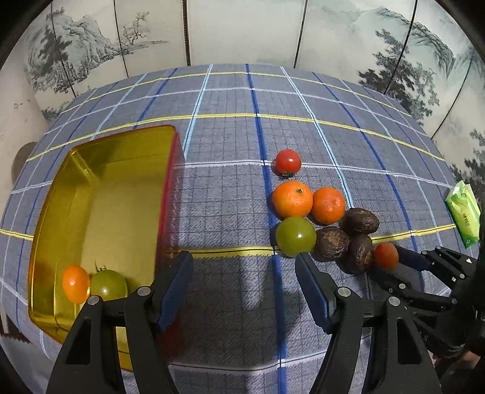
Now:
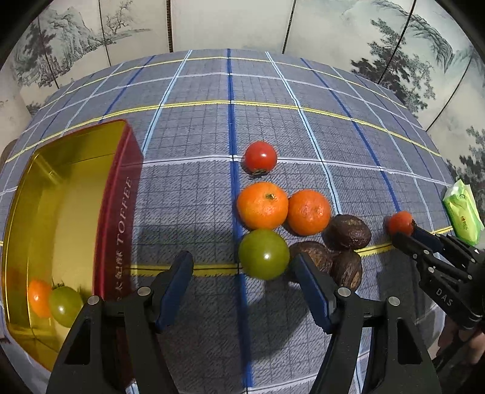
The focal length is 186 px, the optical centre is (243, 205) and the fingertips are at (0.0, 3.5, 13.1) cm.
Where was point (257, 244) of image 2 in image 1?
[291, 226]
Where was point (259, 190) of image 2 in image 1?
[291, 186]
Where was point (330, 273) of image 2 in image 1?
[348, 250]
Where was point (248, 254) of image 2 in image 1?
[285, 235]
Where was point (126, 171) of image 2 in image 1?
[176, 171]
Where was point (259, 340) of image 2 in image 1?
[291, 312]
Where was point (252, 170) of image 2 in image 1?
[281, 172]
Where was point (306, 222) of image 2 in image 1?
[327, 211]
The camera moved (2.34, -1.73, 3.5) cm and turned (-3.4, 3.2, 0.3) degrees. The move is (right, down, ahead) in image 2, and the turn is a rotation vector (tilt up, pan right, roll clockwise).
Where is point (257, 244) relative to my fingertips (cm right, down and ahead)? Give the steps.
In image 1: (291, 226)
Lens distortion: small
Without the rotation = (291, 226) rotated by (3.4, -3.2, -0.3) degrees = (280, 214)
Disparity in y = 214 - 244 = -30 px
Pixels from centre = 214 - 205 = 9 px
Depth = (focal length · move down - pixels from centre · move ahead) / disparity = (186 · (-1.73) - 9 · 3.5) / (-30) = (-321.78 - 31.5) / (-30) = -353.28 / (-30) = 11.8 cm
Right of the camera = (x - centre x) · depth / focal length = (257 - 243) · 11.8 / 186 = 0.9 cm
Down from the camera = (y - centre y) · depth / focal length = (244 - 205) · 11.8 / 186 = 2.5 cm
Offset = (right, down, depth) - fingertips = (0.9, 2.5, 11.8) - (0.0, 3.5, 13.1) = (0.9, -1.0, -1.3) cm
Would closing now pinch that exact spot? maybe
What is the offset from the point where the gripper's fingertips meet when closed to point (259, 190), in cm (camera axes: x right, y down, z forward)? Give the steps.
In image 1: (291, 186)
Lens distortion: small
Without the rotation = (291, 186) rotated by (3.4, -3.2, -0.3) degrees = (280, 175)
Disparity in x = 280 - 259 = 21 px
Pixels from centre = 280 - 243 = 37 px
Depth = (focal length · move right - pixels from centre · move ahead) / disparity = (186 · 2.34 - 37 · 3.5) / 21 = (435.24 - 129.5) / 21 = 305.74 / 21 = 14.6 cm
Right of the camera = (x - centre x) · depth / focal length = (259 - 243) · 14.6 / 186 = 1.3 cm
Down from the camera = (y - centre y) · depth / focal length = (190 - 205) · 14.6 / 186 = -1.2 cm
Offset = (right, down, depth) - fingertips = (1.3, -1.2, 14.6) - (0.0, 3.5, 13.1) = (1.3, -4.7, 1.5) cm
Would closing now pinch that exact spot? no
